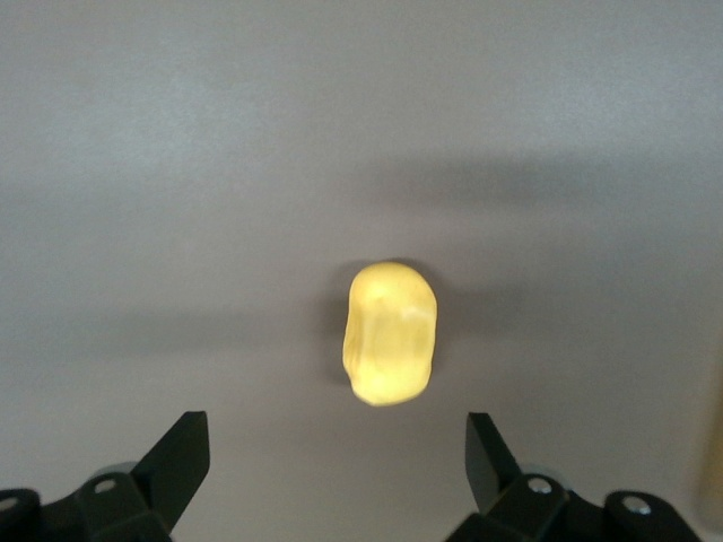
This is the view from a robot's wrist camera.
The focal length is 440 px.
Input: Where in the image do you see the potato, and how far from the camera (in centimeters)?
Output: (390, 333), 23.9cm
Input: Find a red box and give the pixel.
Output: I can't tell, because I don't see any red box.
